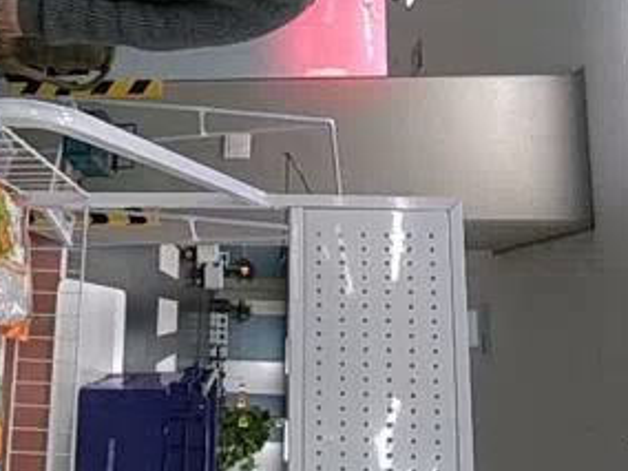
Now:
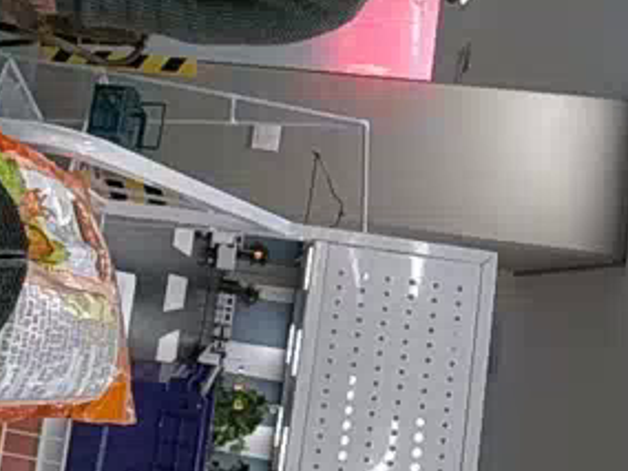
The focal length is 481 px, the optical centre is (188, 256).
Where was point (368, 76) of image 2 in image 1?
[328, 78]
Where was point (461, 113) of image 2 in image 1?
[419, 103]
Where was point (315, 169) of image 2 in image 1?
[287, 169]
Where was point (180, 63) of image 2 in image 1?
[145, 84]
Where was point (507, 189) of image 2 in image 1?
[473, 169]
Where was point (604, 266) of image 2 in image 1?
[575, 233]
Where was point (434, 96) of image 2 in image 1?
[392, 90]
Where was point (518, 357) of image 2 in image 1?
[508, 333]
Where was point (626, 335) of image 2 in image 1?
[605, 295]
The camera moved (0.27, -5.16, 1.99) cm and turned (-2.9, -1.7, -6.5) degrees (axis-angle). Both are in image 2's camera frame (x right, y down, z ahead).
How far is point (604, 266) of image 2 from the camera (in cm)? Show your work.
Same point in image 1: (575, 233)
Lens distortion: too large to triangulate
Depth ≈ 206.1 cm
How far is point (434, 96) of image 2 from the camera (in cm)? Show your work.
Same point in image 1: (392, 90)
Lens distortion: small
Without the rotation = (392, 90) rotated by (2.9, 1.7, 6.5) degrees = (432, 86)
Parallax in y = 86 - 96 = -10 px
Pixels from centre = 86 - 256 = -170 px
Depth = (focal length · move down - pixels from centre · move ahead) / parallax = (481 · (-5.16) - (-170) · 1.99) / (-10) = (-2481.96 - (-338.3)) / (-10) = -2143.66 / (-10) = 214.4 cm
